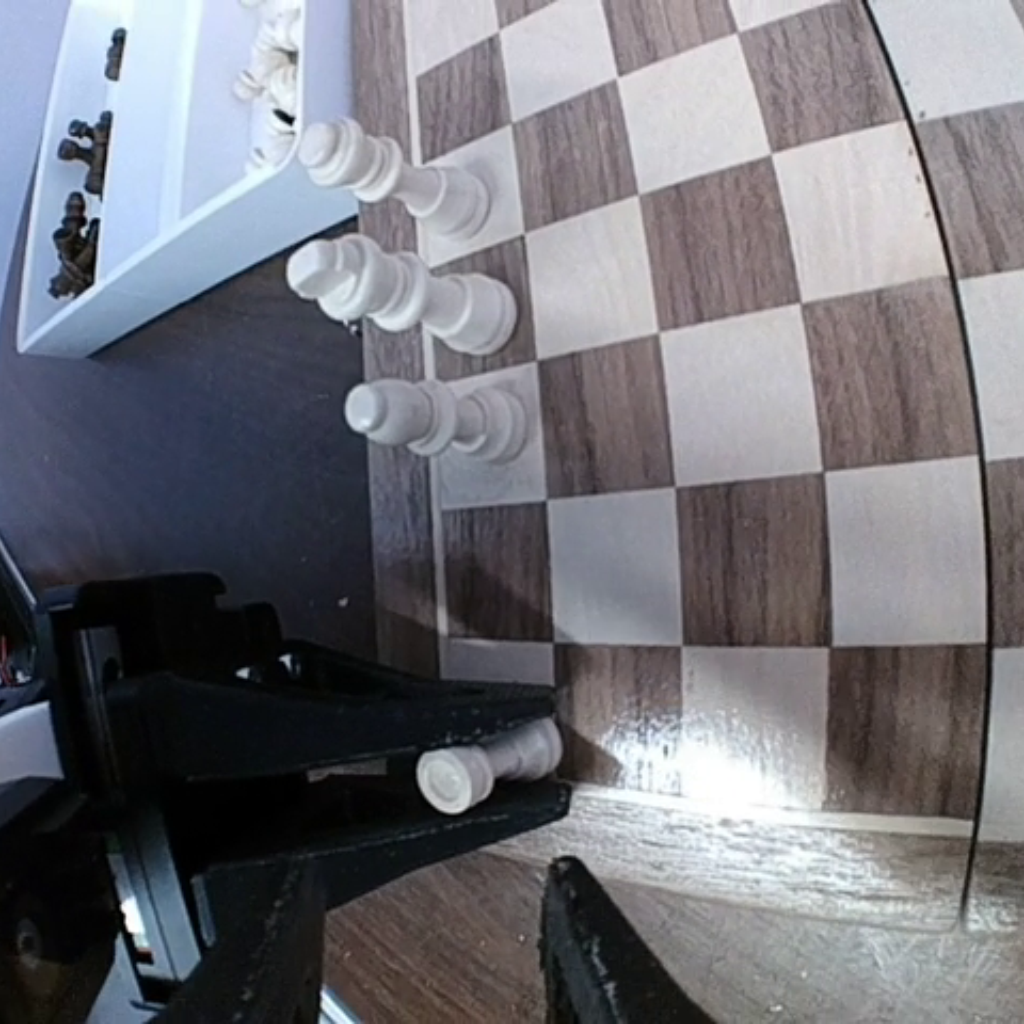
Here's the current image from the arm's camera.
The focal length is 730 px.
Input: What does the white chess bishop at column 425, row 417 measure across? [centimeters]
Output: Approx. 1.4 centimeters.
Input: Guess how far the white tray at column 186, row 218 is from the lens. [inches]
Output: Approx. 9.2 inches.
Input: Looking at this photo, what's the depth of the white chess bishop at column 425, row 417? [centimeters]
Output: Approx. 13.8 centimeters.
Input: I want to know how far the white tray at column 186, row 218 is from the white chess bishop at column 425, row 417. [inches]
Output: Approx. 6.0 inches.
